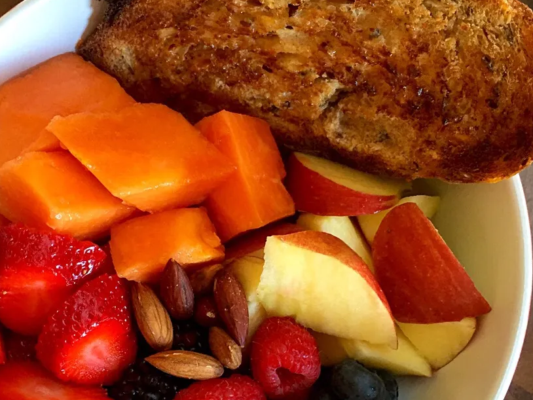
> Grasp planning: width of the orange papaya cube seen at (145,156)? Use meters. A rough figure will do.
0.03 m.
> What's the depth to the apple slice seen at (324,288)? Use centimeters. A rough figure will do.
27 cm.
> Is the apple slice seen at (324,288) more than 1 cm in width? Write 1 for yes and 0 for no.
1
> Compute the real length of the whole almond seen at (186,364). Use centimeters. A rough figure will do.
2 cm.
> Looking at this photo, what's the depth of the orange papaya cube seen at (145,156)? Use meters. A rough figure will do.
0.27 m.
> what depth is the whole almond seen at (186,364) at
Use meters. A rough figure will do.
0.25 m.
